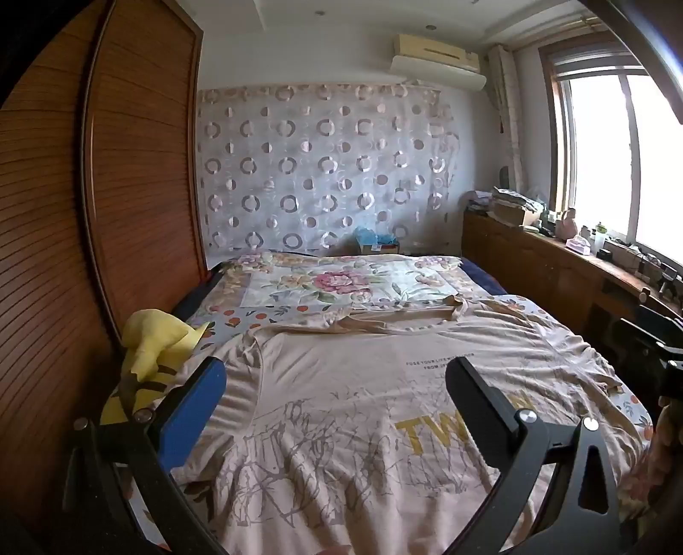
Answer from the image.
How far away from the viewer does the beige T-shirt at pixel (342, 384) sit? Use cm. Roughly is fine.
30 cm.

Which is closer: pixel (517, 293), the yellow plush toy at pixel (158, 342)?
The yellow plush toy at pixel (158, 342).

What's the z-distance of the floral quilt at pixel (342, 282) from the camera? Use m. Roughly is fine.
1.23 m.

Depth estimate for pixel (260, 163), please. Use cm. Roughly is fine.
185 cm.

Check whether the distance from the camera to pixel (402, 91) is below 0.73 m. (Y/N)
N.

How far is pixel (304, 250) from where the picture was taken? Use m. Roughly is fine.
2.15 m.

